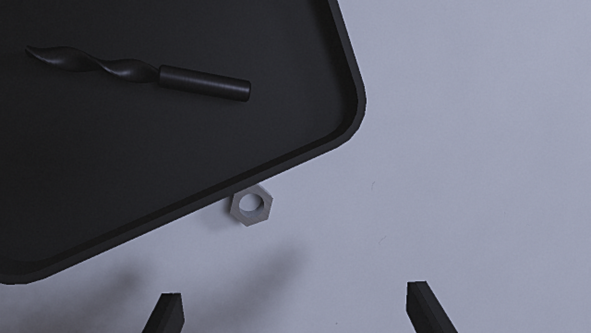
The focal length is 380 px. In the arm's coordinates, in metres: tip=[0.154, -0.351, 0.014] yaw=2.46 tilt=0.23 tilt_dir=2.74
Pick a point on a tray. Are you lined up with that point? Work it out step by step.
Tray: pixel (149, 138)
Where the gripper would land: (261, 226)
Gap right in the picture ≈ -0.041 m
Gap up in the picture ≈ 0.043 m
Picture right, in the arm's axes = (cos(yaw), sin(yaw)) = (cos(2.46), sin(2.46)) = (-0.777, 0.630)
Picture up, in the arm's axes = (-sin(yaw), cos(yaw)) = (-0.630, -0.777)
Move = gap right × picture right + gap up × picture up = -0.041 × (-0.777, 0.630) + 0.043 × (-0.630, -0.777) = (0.005, -0.059) m
Goal = tip + move = (0.154, -0.351) + (0.005, -0.059) = (0.159, -0.410) m
Distance to move = √(0.005² + (-0.059)²) = 0.059 m
Lined up (within 0.02 m)? 0.059 ≥ 0.02, so no
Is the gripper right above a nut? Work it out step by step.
Nut: pixel (255, 214)
Where the gripper would land: (261, 226)
Gap right in the picture ≈ -0.003 m
Gap up in the picture ≈ 0.008 m
Picture right, in the arm's axes = (cos(yaw), sin(yaw)) = (cos(2.46), sin(2.46)) = (-0.777, 0.630)
Picture up, in the arm's axes = (-sin(yaw), cos(yaw)) = (-0.630, -0.777)
Move = gap right × picture right + gap up × picture up = -0.003 × (-0.777, 0.630) + 0.008 × (-0.630, -0.777) = (-0.003, -0.008) m
Goal = tip + move = (0.154, -0.351) + (-0.003, -0.008) = (0.151, -0.359) m
Distance to move = √((-0.003)² + (-0.008)²) = 0.009 m
Lined up (within 0.02 m)? 0.009 < 0.02, so yes
